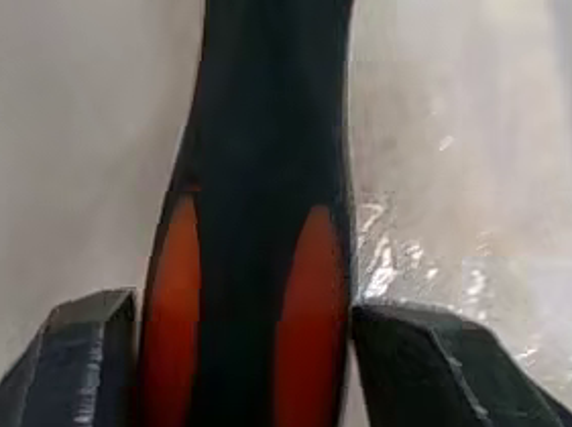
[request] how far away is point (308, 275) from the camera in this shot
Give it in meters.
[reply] Roughly 0.092 m.
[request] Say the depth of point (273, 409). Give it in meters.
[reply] Point (273, 409) sits about 0.089 m away.
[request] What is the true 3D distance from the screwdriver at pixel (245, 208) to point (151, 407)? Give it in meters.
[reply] Close to 0.025 m.
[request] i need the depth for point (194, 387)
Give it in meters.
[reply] I'd estimate 0.088 m.
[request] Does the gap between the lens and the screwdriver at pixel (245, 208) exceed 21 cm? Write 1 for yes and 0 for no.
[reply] 0
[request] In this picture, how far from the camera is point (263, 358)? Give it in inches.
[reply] Depth: 3.5 in.
